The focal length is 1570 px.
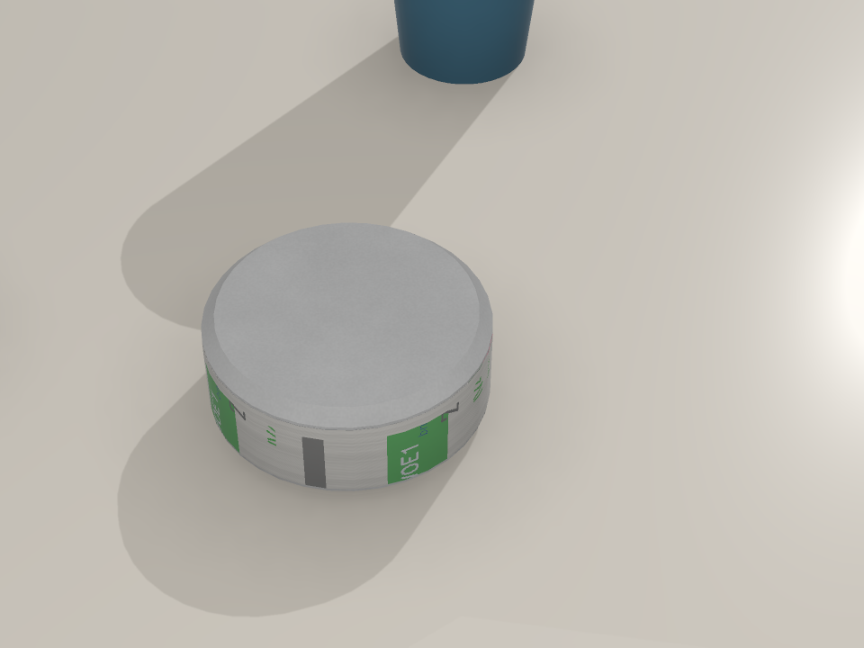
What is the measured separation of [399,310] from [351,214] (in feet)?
0.304

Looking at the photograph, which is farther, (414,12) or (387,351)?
(414,12)

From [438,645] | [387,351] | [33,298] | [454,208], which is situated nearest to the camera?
[438,645]

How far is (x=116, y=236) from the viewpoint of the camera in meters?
0.530

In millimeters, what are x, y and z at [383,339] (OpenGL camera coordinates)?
(-14, -4, -447)

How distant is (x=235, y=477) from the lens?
455mm

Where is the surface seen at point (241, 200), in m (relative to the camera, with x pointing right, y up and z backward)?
(-0.066, 0.043, -0.544)

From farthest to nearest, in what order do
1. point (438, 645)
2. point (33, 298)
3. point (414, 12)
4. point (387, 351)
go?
point (414, 12)
point (33, 298)
point (387, 351)
point (438, 645)

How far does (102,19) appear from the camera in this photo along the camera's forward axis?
2.045ft

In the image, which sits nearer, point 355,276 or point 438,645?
point 438,645

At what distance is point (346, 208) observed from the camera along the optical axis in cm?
54.2

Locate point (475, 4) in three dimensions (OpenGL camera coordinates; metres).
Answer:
(0.016, 0.115, -0.565)

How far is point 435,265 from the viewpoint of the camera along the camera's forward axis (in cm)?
46.9

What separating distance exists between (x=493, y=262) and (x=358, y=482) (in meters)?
0.110

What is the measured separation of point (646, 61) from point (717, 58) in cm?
2.8

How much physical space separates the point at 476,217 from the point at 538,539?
0.139m

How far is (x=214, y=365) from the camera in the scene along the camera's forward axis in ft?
1.455

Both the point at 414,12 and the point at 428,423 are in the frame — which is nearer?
the point at 428,423

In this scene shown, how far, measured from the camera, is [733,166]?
1.838ft

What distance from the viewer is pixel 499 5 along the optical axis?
0.569 metres

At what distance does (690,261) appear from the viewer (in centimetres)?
52.4

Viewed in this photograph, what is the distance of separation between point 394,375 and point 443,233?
0.352 feet

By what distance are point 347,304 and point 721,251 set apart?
0.466ft
